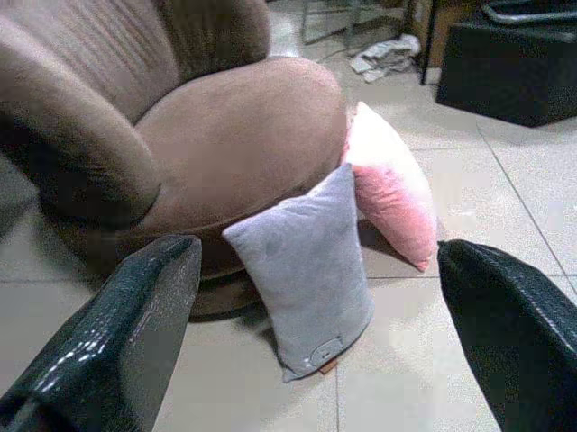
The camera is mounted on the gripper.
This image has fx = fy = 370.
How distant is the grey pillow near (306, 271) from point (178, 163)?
~13.6 in

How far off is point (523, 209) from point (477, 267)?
~47.4 in

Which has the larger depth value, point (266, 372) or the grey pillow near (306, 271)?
point (266, 372)

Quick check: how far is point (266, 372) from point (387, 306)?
~12.7 in

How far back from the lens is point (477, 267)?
~3.3 in

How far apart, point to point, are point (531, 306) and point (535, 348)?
~0.3 in

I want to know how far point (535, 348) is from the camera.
~2.6 in

